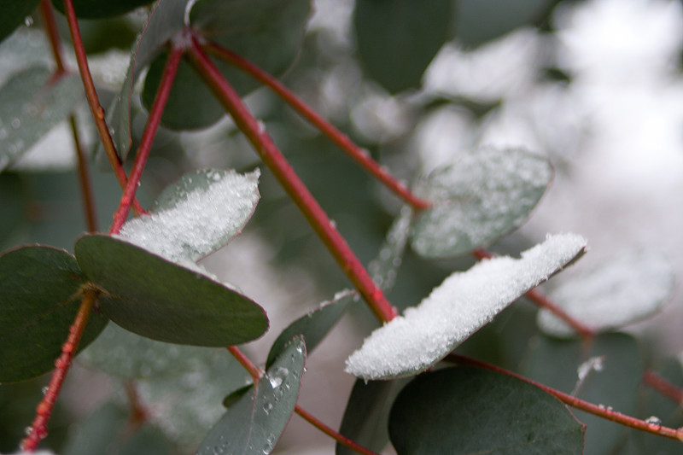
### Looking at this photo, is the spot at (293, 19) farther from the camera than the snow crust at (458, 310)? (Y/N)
Y

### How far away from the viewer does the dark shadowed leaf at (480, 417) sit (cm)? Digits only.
12.4

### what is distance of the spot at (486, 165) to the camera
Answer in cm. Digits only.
17.0

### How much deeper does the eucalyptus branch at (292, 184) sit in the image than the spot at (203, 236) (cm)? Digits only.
2.8

